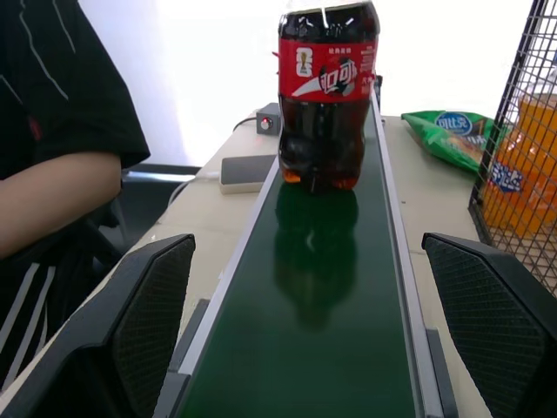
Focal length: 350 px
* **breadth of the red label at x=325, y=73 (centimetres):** 3.3
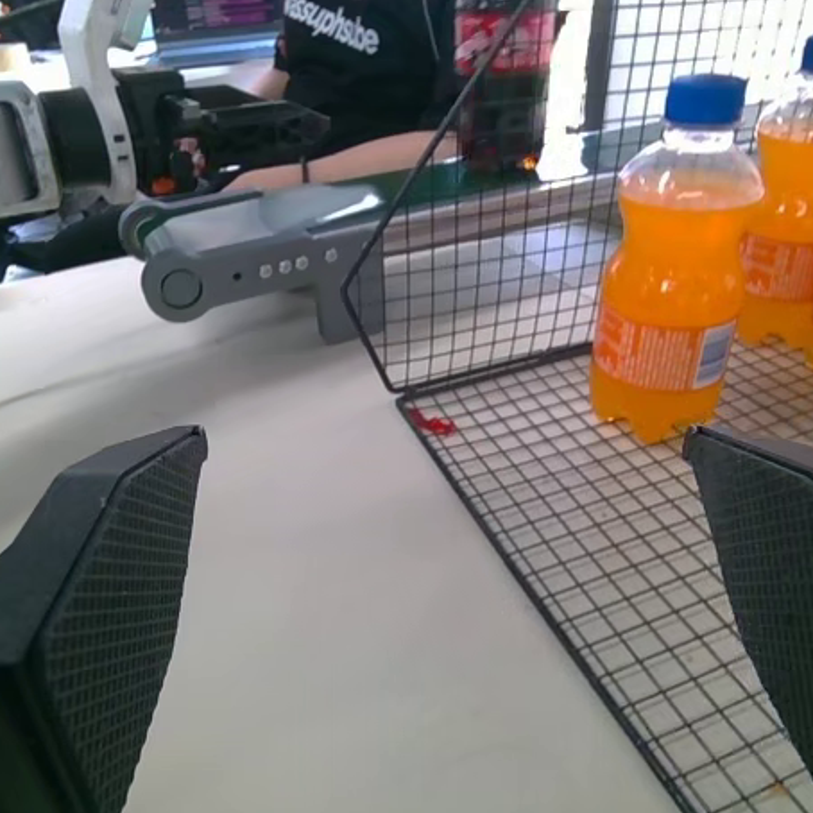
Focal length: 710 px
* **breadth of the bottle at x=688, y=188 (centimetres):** 5.1
